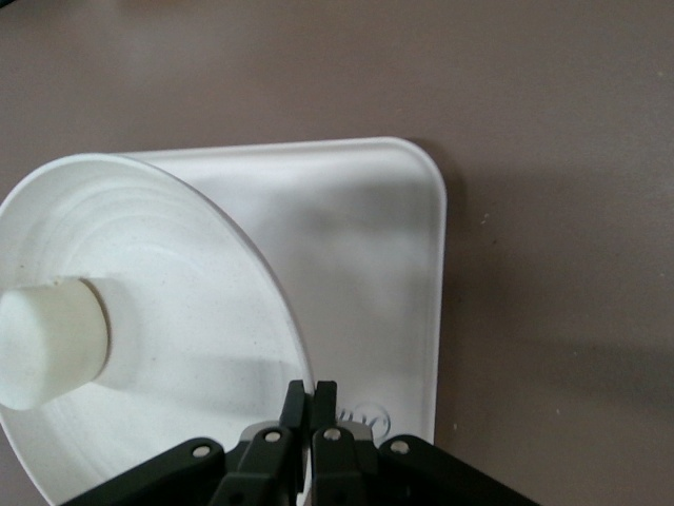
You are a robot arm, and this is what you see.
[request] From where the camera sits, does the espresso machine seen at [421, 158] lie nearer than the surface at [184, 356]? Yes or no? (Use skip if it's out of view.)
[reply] skip
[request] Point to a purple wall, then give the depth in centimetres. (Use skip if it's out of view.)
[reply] skip
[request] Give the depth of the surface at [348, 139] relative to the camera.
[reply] 23.3 centimetres
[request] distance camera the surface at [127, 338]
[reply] 19.9 centimetres
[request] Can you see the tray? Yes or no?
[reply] yes
